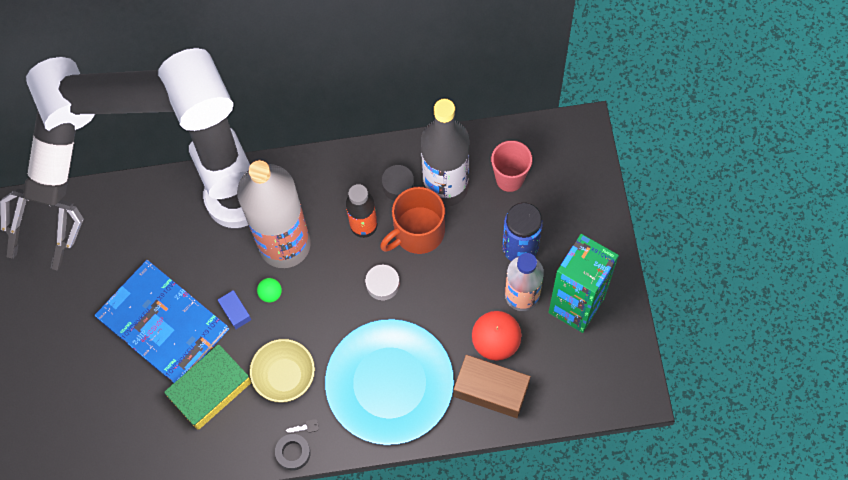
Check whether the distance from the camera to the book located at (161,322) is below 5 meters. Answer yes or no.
yes

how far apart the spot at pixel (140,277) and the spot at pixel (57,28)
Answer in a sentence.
The 3D distance between the spot at pixel (140,277) and the spot at pixel (57,28) comes to 0.50 meters.

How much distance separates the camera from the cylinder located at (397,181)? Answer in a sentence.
The cylinder located at (397,181) has a depth from the camera of 2.28 meters.

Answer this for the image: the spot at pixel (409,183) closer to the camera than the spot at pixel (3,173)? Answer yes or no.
yes

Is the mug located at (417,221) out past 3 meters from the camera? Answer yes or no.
no

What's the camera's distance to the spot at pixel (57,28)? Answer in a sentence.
In camera coordinates, the spot at pixel (57,28) has a depth of 2.41 meters.

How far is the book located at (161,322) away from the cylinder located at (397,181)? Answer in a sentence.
A string stretched from the book located at (161,322) to the cylinder located at (397,181) would measure 0.45 meters.

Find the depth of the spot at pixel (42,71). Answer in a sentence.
The distance between the camera and the spot at pixel (42,71) comes out to 2.04 meters.

